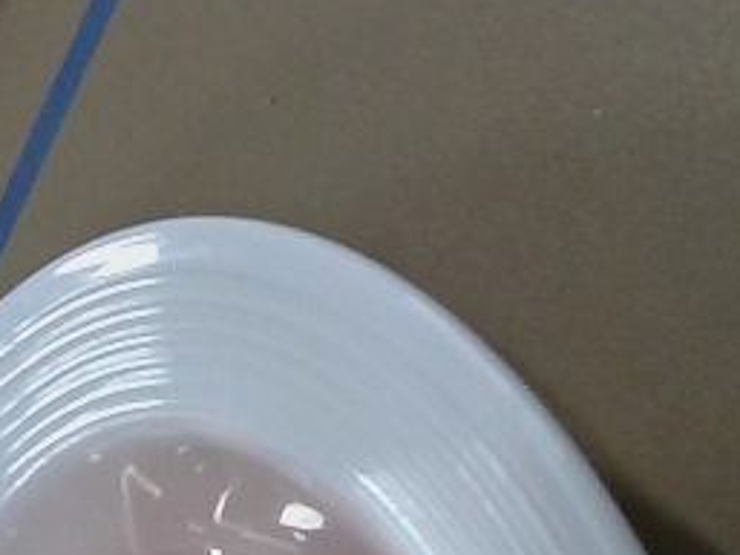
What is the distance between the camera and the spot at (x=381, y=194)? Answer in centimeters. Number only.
21.7
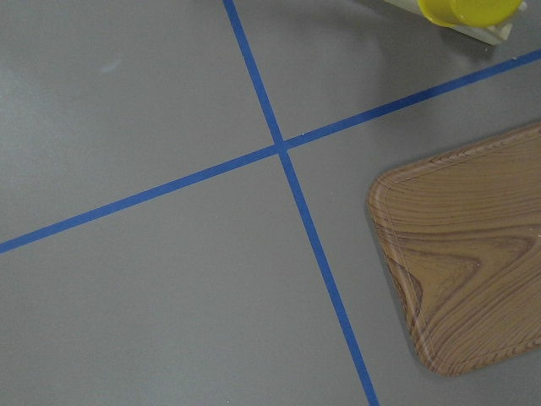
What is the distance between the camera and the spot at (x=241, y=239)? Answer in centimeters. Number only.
41.1
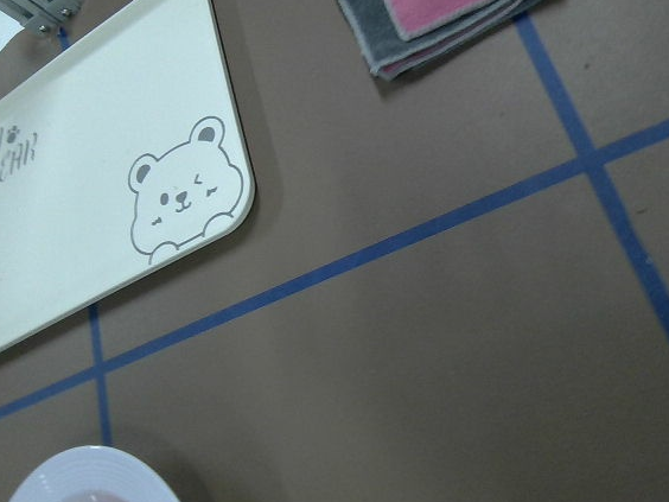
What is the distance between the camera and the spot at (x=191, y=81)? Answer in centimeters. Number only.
47.1
